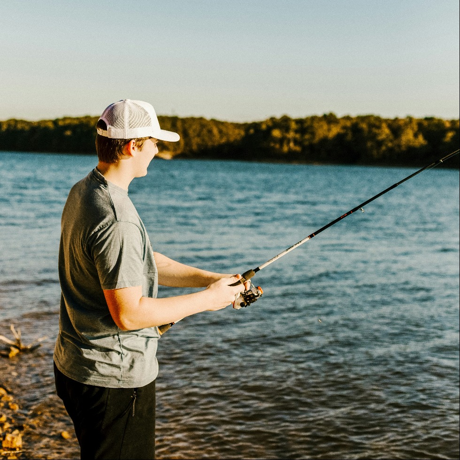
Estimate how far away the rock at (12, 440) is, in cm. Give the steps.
Endpoints: (16, 429), (16, 450)
Real span ≈ 17.0 cm
Apparent span = 450 − 429 = 21 px
Focal length ≈ 540 px
Depth = focal length × real span ÷ apparent span = 540 × 17.0 ÷ 21 = 437.1 cm
